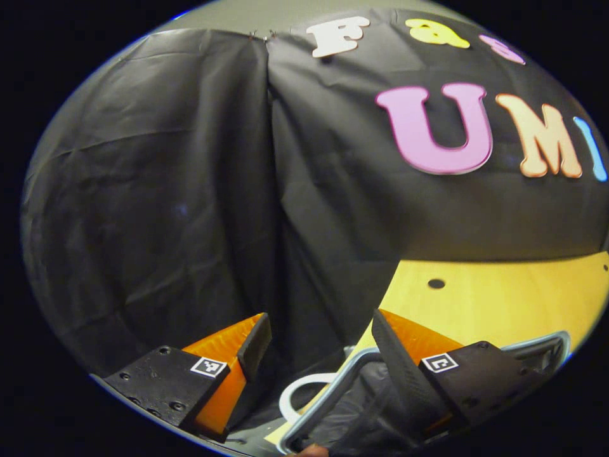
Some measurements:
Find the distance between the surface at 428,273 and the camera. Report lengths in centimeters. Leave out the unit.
50.9
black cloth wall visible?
Yes
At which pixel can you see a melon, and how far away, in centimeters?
Not in the image
